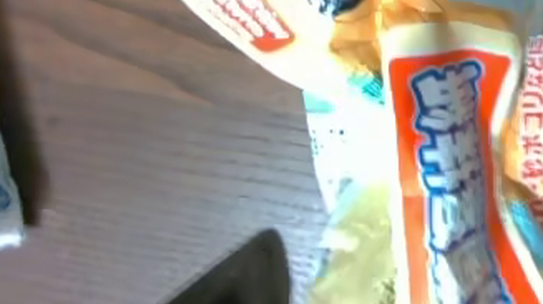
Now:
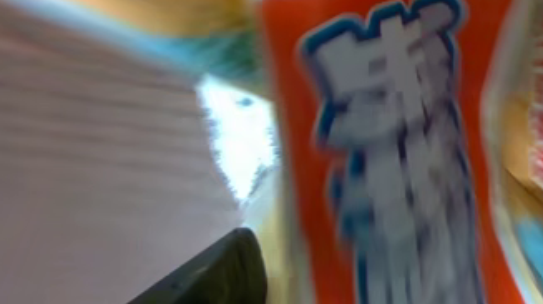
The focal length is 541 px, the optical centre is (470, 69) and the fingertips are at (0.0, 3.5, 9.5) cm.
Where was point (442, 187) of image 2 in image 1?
[471, 165]
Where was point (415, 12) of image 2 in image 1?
[461, 69]
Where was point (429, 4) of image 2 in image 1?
[467, 65]
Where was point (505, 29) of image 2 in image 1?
[504, 81]
